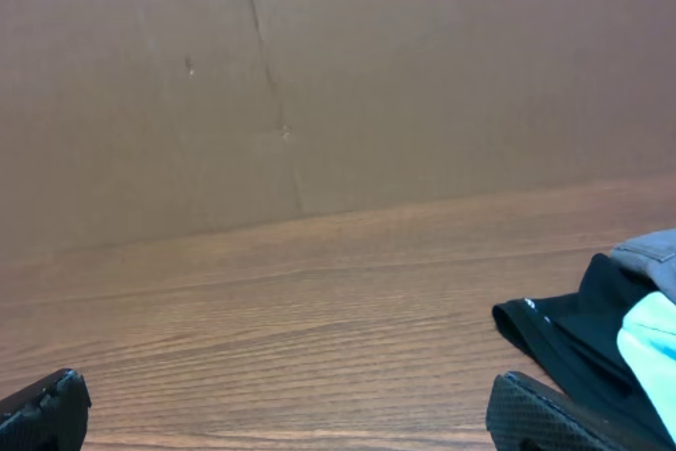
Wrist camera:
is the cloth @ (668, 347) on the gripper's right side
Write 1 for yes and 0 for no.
1
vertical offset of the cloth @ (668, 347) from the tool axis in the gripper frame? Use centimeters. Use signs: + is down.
11
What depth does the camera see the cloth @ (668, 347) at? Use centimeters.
27
